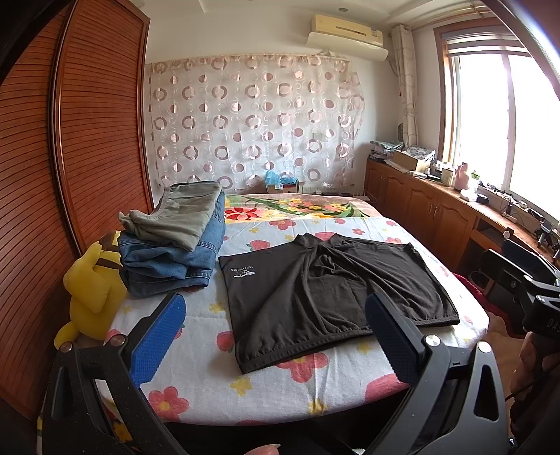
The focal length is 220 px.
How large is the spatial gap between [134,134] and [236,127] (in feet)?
3.766

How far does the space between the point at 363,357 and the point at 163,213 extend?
42.3 centimetres

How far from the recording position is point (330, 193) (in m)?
2.256

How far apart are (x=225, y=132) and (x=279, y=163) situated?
0.628m

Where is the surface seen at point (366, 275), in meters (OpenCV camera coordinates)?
(0.172, 0.075, 0.376)

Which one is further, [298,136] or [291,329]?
[298,136]

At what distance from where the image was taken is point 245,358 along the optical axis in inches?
8.90

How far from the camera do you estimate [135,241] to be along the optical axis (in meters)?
0.296

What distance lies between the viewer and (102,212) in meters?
0.749

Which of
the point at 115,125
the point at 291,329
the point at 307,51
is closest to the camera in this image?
the point at 291,329

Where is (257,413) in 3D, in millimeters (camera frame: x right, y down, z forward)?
(-18, 192, 176)

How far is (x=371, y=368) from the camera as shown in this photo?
22.2cm

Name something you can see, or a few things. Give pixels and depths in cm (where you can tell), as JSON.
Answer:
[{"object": "wooden wardrobe", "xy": [88, 140]}, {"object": "flowered bed sheet", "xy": [280, 389], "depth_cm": 20.7}, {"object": "yellow plush toy", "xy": [95, 291], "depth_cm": 40.1}]

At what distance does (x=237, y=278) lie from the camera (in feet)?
1.226

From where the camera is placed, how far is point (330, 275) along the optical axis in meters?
0.382

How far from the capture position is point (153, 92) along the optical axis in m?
1.589

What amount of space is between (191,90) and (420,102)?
2.299 m

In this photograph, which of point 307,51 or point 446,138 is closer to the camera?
point 446,138
